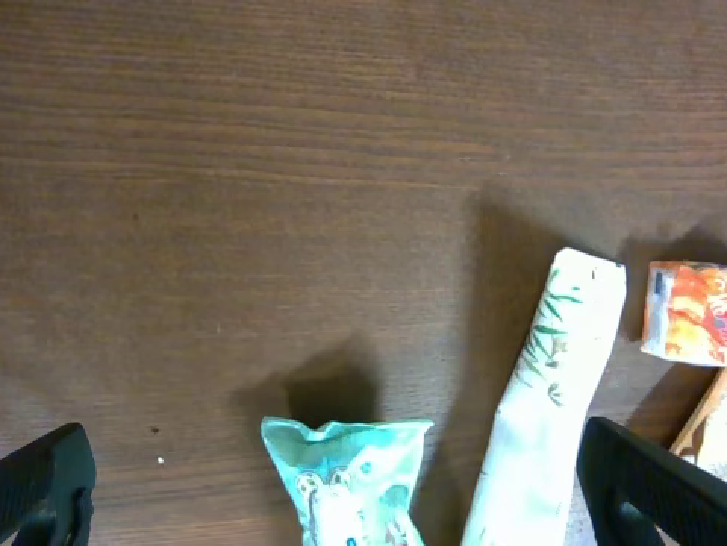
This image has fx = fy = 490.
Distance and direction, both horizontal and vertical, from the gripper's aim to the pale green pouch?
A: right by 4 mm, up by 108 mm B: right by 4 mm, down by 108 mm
B
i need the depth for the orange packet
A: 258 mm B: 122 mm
A
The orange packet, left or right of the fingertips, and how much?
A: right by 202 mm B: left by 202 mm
A
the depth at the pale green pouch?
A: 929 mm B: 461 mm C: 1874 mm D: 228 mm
D
